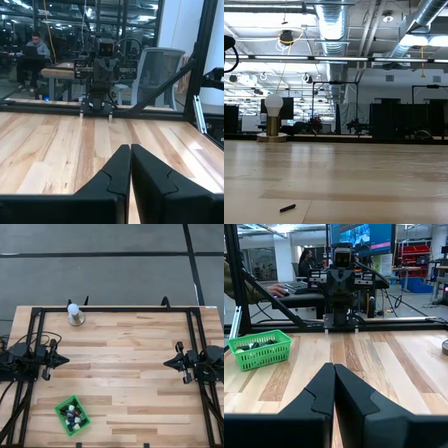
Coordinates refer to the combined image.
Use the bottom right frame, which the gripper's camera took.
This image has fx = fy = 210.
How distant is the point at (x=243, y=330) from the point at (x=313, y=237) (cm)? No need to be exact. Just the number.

454

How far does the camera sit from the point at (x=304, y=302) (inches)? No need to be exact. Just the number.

45

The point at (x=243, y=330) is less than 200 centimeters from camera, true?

yes

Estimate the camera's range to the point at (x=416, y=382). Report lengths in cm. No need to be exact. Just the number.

45

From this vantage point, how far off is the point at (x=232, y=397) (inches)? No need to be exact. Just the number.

15

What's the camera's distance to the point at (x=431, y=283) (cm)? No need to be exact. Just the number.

544

